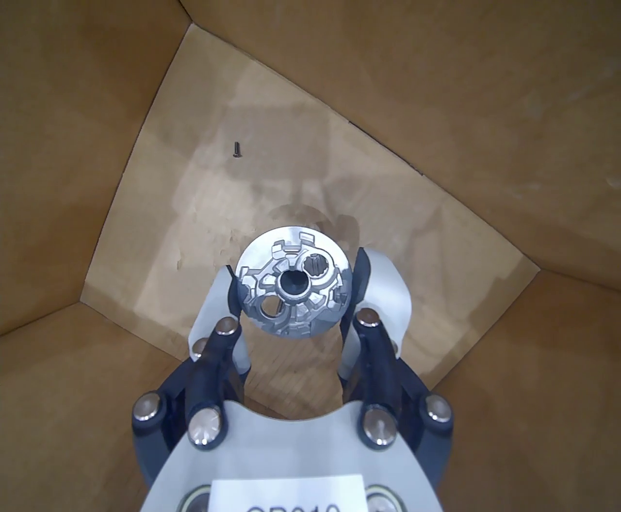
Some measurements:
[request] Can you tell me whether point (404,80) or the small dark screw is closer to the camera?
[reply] Point (404,80).
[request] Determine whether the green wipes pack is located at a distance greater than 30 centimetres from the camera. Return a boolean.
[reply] Can't see any green wipes pack.
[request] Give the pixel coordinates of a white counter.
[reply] Not in frame.
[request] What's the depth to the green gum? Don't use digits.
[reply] Not found.
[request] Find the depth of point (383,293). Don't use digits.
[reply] Nine centimetres.
